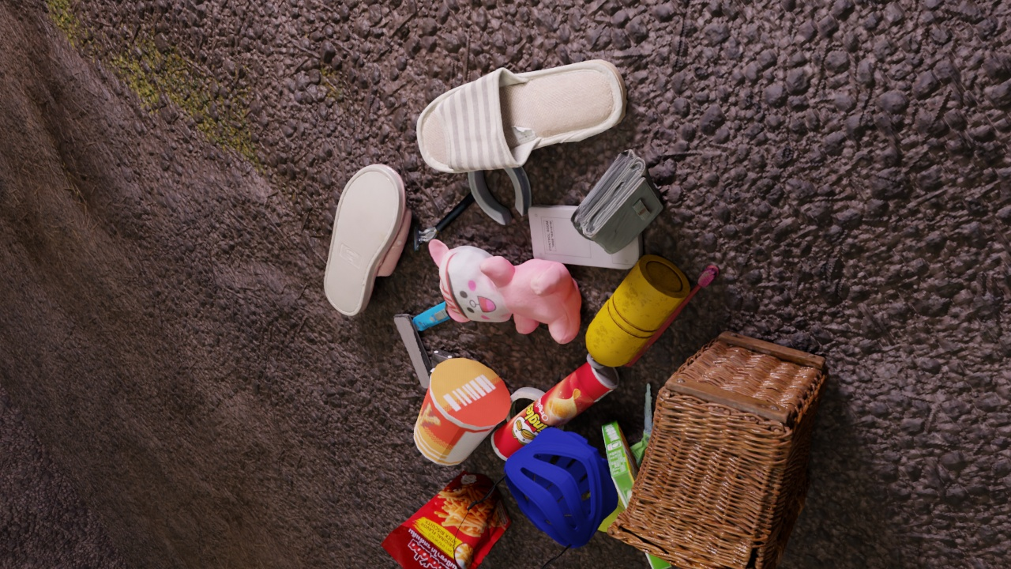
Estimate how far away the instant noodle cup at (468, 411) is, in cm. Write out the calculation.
Edges: (478, 361), (445, 466)
Actual span across the view ≈ 16.4 cm
Span in pixels = √((478 − 445)² + (466 − 361)²) = 110 px
Focal length ≈ 720 px
Depth = focal length × actual span / span in pixels = 720 × 16.4 / 110 = 107.3 cm
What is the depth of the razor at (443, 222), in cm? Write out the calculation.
Edges: (413, 241), (474, 198)
Actual span across the view ≈ 10.4 cm
Span in pixels = √((474 − 413)² + (241 − 198)²) = 75 px
Depth = focal length × actual span / span in pixels = 720 × 10.4 / 75 = 99.8 cm
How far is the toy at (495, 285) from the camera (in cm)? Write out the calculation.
Edges: (439, 279), (581, 307)
Actual span across the view ≈ 19.2 cm
Span in pixels = √((581 − 439)² + (307 − 279)²) = 145 px
Depth = focal length × actual span / span in pixels = 720 × 19.2 / 145 = 95.3 cm
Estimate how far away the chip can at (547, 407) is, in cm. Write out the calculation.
Edges: (500, 458), (611, 367)
Actual span across the view ≈ 19.9 cm
Span in pixels = √((611 − 500)² + (458 − 367)²) = 144 px
Depth = focal length × actual span / span in pixels = 720 × 19.9 / 144 = 99.5 cm
